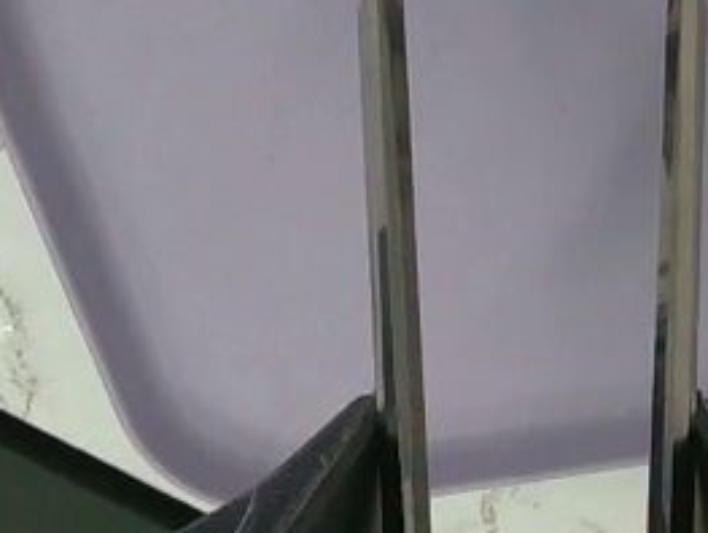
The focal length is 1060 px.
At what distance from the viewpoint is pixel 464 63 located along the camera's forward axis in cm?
21.8

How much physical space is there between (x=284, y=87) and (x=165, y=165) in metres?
0.032

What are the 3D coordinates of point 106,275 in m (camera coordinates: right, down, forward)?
(-0.054, 0.002, 0.250)

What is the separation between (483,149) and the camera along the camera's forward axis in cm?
22.5

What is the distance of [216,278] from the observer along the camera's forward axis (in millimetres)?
249

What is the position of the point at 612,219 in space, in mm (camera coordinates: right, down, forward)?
(57, -10, 227)

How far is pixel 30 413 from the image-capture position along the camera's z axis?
0.276m

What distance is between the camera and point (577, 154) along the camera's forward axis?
22.2 cm

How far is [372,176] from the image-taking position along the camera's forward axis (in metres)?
0.232

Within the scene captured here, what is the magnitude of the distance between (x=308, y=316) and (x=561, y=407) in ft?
0.208

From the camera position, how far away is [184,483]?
0.261 m

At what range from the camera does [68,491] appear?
282 mm

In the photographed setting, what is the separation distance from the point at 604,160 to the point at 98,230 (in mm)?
113

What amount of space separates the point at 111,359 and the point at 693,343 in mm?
133

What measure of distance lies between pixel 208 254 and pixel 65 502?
0.083 meters

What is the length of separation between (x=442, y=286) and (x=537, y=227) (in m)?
0.026

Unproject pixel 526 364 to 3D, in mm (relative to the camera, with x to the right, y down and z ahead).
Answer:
(40, 23, 245)

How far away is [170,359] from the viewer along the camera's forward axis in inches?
10.20
